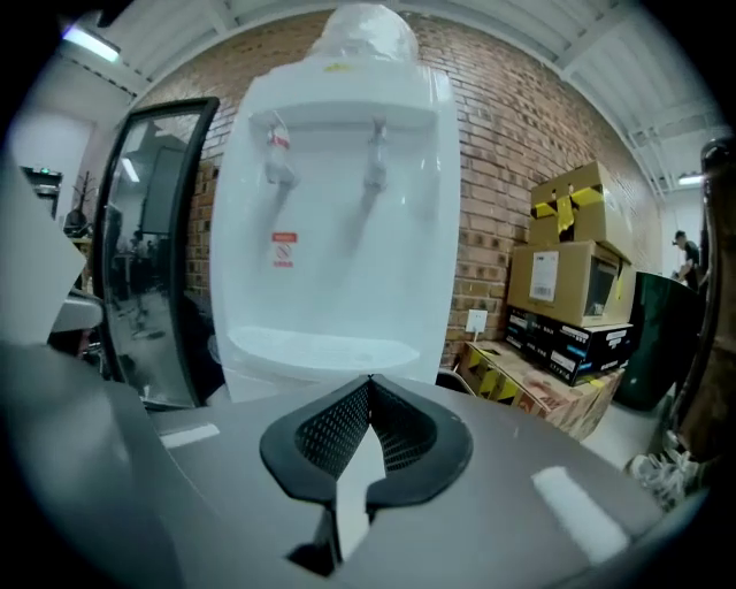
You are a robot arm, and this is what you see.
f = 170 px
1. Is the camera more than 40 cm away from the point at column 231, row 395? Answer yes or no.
no
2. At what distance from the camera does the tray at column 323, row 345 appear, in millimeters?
Roughly 194 mm from the viewpoint.
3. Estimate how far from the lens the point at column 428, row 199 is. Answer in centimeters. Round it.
Roughly 17 cm.
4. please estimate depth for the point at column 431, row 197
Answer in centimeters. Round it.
Its depth is about 17 cm.
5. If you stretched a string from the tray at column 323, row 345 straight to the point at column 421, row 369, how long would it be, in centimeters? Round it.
Estimated: 12 cm.
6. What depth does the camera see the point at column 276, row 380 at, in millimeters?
187 mm from the camera.
